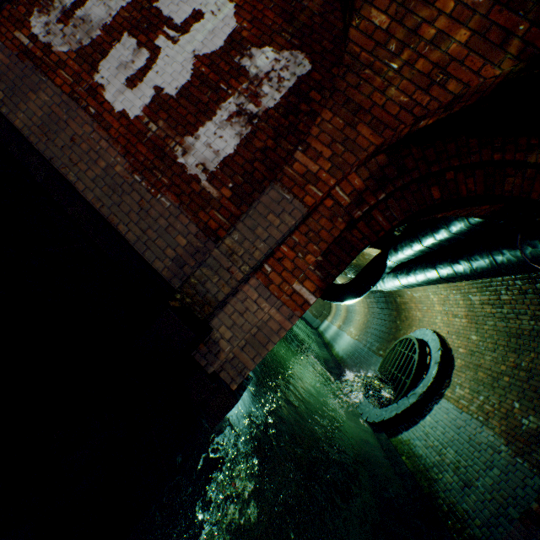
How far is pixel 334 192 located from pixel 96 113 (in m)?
3.06

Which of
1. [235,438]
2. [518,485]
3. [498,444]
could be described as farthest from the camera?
[498,444]

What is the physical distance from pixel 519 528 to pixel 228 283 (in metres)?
4.03

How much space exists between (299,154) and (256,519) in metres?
3.47

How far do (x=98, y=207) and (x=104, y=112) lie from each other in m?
1.20

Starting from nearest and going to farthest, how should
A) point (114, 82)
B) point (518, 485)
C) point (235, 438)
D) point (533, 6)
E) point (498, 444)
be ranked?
point (533, 6)
point (235, 438)
point (114, 82)
point (518, 485)
point (498, 444)

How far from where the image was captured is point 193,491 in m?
1.98

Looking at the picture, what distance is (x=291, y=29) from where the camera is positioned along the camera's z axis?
10.4ft

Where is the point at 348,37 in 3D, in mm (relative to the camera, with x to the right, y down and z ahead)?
(733, -2161, 2510)

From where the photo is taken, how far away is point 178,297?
2.74m

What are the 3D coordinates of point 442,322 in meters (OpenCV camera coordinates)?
(5.02, 1.53, 7.85)

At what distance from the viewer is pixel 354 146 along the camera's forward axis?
2619 mm

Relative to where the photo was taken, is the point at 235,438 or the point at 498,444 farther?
the point at 498,444

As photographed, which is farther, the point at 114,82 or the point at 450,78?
the point at 114,82

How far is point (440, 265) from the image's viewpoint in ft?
16.2

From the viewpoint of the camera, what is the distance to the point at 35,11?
11.8ft

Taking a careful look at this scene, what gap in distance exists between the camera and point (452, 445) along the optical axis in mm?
5207

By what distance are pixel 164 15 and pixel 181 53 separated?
606 mm

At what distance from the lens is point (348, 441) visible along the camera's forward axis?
616cm

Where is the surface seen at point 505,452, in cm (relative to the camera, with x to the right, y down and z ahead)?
(375, 291, 430)

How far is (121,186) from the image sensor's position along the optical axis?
10.4ft

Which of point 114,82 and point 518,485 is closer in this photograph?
point 114,82

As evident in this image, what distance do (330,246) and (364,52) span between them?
181cm
